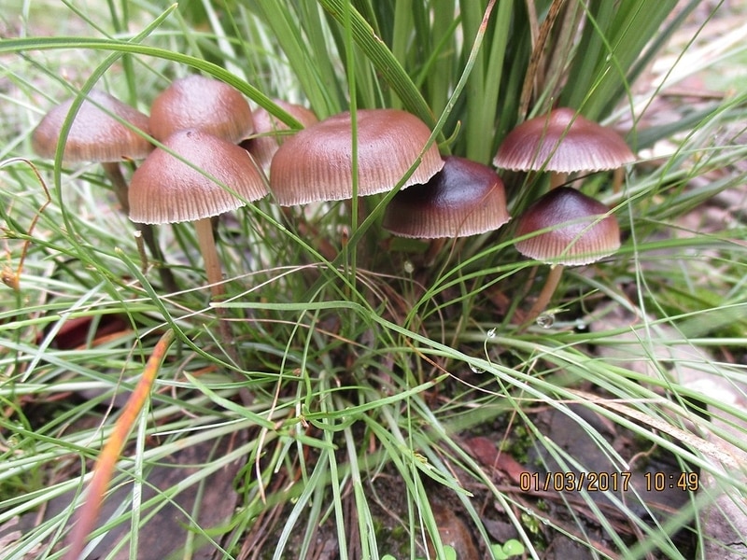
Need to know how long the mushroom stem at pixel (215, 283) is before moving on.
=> roughly 5.2 cm
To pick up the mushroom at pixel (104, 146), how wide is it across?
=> roughly 3.0 cm
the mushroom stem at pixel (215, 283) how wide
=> roughly 0.4 cm
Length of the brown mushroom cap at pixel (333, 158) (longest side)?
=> roughly 4.1 cm
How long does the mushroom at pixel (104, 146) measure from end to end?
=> roughly 5.9 cm
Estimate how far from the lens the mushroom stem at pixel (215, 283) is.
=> roughly 14.6 cm
